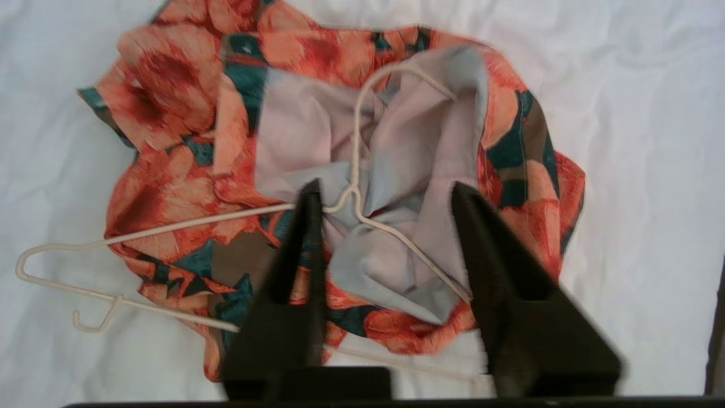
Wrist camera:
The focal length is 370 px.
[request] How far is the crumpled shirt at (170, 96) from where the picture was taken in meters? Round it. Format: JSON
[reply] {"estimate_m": 0.26}
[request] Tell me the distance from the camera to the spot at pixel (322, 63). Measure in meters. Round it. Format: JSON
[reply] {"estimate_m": 0.27}
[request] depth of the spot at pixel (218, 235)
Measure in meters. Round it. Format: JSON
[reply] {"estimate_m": 0.25}
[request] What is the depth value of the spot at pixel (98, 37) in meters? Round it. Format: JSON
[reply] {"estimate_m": 0.28}
